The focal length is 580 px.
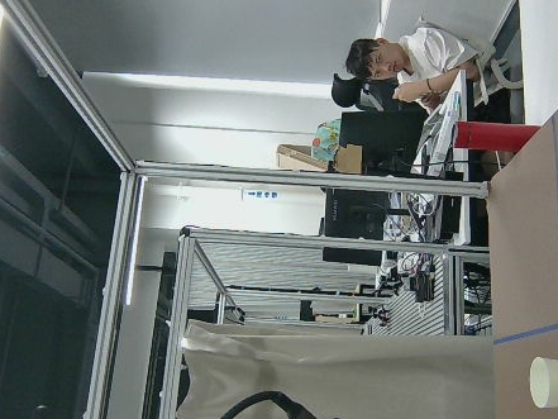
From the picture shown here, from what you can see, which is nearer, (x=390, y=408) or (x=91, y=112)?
(x=91, y=112)

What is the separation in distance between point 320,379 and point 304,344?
0.413 ft

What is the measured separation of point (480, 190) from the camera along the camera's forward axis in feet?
4.798

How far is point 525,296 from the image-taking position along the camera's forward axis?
3.900ft

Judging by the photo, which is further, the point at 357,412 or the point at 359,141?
the point at 359,141

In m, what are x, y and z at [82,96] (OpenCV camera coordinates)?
(-0.374, -0.215, 1.148)

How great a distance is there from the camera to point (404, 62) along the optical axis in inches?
107.70

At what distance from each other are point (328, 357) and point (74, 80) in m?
1.221

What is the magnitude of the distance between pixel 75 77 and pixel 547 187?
91.7 centimetres

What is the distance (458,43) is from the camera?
2.537 meters

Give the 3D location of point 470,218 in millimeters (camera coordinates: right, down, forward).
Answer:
(683, 32, 2060)

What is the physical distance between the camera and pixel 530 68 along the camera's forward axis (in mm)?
1502

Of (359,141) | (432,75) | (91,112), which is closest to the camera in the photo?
(91,112)

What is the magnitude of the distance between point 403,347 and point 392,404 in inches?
7.52

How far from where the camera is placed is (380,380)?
6.289 ft

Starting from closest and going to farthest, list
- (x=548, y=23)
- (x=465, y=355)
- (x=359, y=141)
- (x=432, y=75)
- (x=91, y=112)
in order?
(x=91, y=112)
(x=548, y=23)
(x=465, y=355)
(x=359, y=141)
(x=432, y=75)

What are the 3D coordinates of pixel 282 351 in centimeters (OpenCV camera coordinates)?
(1.3, 47.5, 194.6)

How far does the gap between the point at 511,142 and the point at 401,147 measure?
99.0 cm

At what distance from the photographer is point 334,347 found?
75.91 inches

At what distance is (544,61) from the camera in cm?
141.2

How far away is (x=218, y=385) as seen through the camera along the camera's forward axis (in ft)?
6.366

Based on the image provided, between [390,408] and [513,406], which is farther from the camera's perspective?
[390,408]

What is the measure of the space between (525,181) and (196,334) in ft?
3.884
